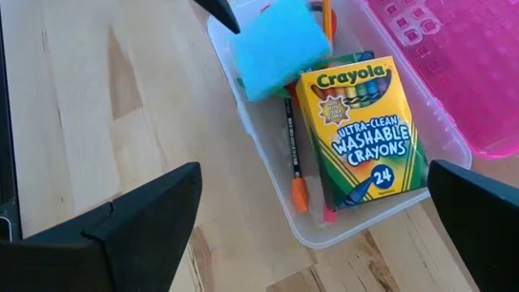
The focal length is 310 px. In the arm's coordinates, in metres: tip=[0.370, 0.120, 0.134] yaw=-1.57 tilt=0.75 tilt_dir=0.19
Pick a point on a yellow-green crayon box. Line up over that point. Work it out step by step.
Yellow-green crayon box: at (353, 100)
Spot straight below the gripper: (332, 206)
Error right in the picture ≈ 0.019 m
Error up in the picture ≈ 0.071 m
Picture right, in the arm's axes = (cos(yaw), sin(yaw)) = (cos(-1.57), sin(-1.57)) = (0.001, -1.000)
Picture up, in the arm's axes = (-sin(yaw), cos(yaw)) = (1.000, 0.001)
Move = error right * picture right + error up * picture up = 0.019 * (0.001, -1.000) + 0.071 * (1.000, 0.001) = (0.071, -0.019) m
Target = tip + move = (0.370, 0.120) + (0.071, -0.019) = (0.441, 0.101) m
Distance to move = sqrt(0.071^2 + (-0.019)^2) = 0.073 m
Lined up before the move (within 0.02 m)? 0.073 >= 0.02, so no
